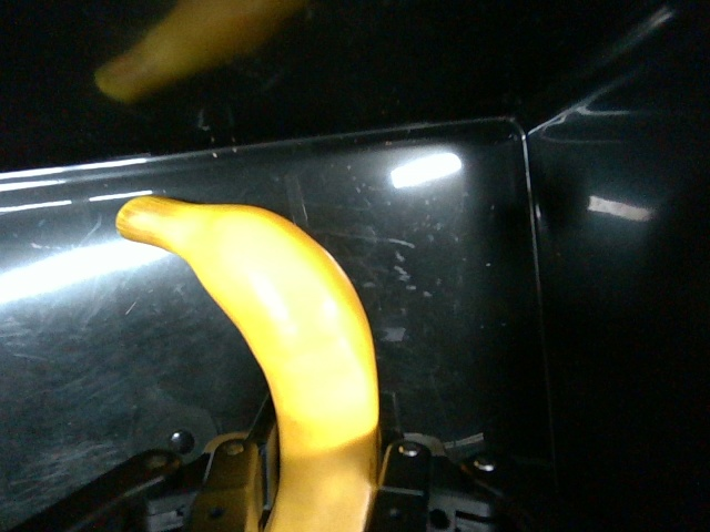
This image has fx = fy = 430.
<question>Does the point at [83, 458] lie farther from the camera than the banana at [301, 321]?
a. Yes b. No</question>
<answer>a.</answer>
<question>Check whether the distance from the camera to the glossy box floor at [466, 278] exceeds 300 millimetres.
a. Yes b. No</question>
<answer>b.</answer>
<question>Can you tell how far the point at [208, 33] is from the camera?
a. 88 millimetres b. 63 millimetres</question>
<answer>a.</answer>
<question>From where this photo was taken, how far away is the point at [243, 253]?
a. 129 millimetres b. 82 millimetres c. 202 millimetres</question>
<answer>a.</answer>
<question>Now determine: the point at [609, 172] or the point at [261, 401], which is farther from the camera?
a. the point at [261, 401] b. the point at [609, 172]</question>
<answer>a.</answer>
